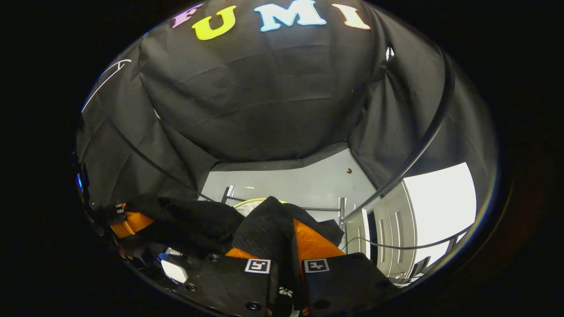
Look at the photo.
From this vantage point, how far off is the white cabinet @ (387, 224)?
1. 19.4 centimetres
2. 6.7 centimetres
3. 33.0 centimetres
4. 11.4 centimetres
3. 33.0 centimetres

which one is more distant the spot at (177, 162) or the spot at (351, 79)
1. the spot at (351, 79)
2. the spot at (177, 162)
2. the spot at (177, 162)

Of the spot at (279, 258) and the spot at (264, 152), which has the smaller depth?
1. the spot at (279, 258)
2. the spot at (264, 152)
1. the spot at (279, 258)

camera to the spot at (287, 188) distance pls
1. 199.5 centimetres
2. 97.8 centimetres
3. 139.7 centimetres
2. 97.8 centimetres

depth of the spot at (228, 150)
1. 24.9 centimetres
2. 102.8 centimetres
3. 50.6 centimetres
2. 102.8 centimetres

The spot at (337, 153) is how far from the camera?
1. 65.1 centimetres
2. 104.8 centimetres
2. 104.8 centimetres

